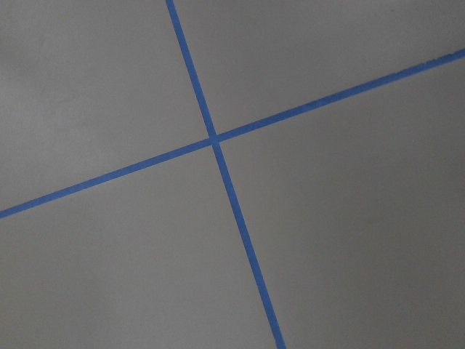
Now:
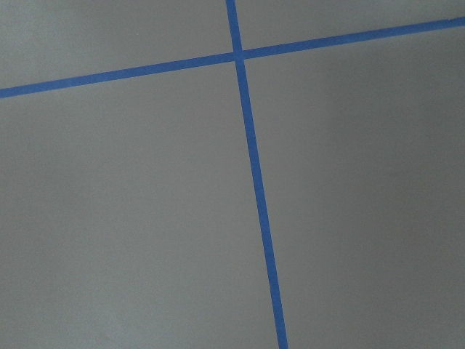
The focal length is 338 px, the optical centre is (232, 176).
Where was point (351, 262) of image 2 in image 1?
[346, 310]
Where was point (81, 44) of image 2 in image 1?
[87, 153]
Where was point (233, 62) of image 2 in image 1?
[210, 146]
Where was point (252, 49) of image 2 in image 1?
[225, 132]
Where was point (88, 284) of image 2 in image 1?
out of view
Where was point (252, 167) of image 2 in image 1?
[240, 234]
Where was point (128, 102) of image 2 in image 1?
[129, 195]
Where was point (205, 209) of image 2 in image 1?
[205, 277]
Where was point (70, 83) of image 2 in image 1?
[82, 187]
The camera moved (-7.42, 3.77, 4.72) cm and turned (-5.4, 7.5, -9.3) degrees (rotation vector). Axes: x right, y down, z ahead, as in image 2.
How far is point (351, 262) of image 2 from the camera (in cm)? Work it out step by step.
In image 1: (346, 310)
Lens distortion: small
Without the rotation = (346, 310) rotated by (5.4, -7.5, 9.3) degrees = (277, 283)
Parallax in x = 277 - 351 = -74 px
Pixels from centre = 277 - 232 = 45 px
Depth = (focal length * move right - pixels from centre * move ahead) / parallax = (338 * (-7.42) - 45 * 4.72) / (-74) = (-2507.96 - 212.4) / (-74) = -2720.36 / (-74) = 36.8 cm
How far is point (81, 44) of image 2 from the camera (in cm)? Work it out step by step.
In image 1: (87, 153)
Lens distortion: small
Without the rotation = (87, 153) rotated by (5.4, -7.5, 9.3) degrees = (38, 89)
Parallax in y = 89 - 44 = 45 px
Pixels from centre = 89 - 176 = -87 px
Depth = (focal length * move down - pixels from centre * move ahead) / parallax = (338 * 3.77 - (-87) * 4.72) / 45 = (1274.26 - (-410.64)) / 45 = 1684.9 / 45 = 37.4 cm
